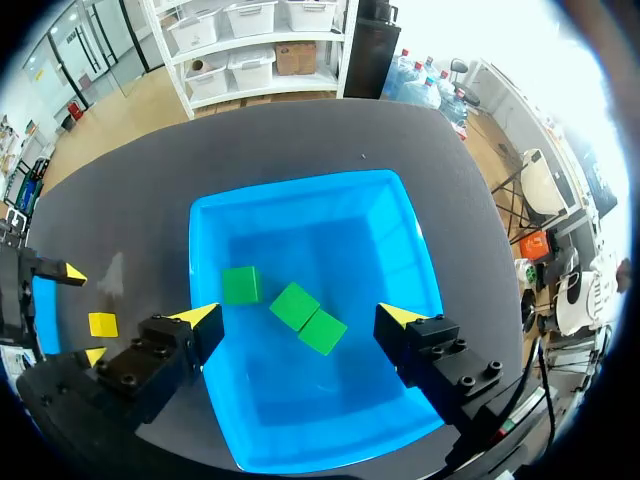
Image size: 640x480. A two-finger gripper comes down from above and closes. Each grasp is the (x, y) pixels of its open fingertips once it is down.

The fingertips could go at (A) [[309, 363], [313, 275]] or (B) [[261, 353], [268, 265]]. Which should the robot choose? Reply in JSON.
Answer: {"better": "A", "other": "slips"}

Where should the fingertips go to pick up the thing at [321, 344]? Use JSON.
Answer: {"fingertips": [[288, 338], [327, 296]]}

